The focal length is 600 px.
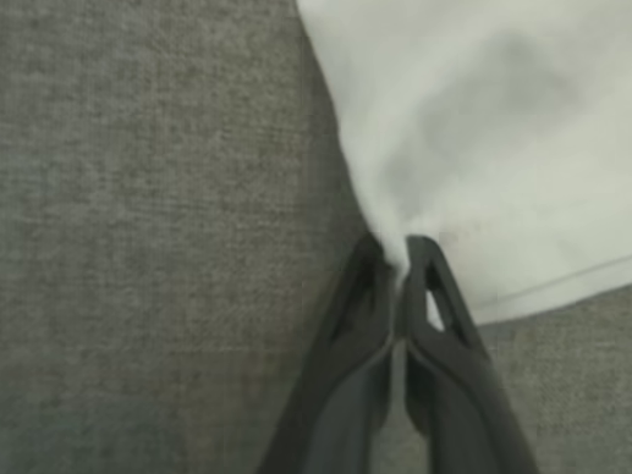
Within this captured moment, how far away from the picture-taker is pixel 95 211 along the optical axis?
0.087 meters

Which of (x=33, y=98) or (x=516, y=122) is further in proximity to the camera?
(x=516, y=122)

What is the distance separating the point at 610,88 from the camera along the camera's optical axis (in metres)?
0.112

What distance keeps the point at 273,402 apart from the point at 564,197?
0.214ft

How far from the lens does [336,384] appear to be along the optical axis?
0.247ft

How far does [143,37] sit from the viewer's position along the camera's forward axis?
89 millimetres

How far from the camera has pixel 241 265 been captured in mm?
92

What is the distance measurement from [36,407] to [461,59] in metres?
0.086

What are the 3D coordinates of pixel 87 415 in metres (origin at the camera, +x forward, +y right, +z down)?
(0.088, -0.032, 0.025)

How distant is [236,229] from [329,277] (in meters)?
0.017

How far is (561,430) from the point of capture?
10.6cm

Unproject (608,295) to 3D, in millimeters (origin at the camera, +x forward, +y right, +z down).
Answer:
(109, 56, 11)

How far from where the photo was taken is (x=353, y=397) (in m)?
0.074

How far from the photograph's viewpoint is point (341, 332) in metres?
0.085

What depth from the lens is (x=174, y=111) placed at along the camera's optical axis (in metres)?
0.090

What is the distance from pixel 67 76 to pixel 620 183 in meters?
0.099

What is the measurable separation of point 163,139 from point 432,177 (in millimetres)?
45

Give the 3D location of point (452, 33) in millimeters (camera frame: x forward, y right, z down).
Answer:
(104, 24, -36)

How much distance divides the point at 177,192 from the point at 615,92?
0.085 m

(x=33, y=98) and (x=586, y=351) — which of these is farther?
(x=586, y=351)
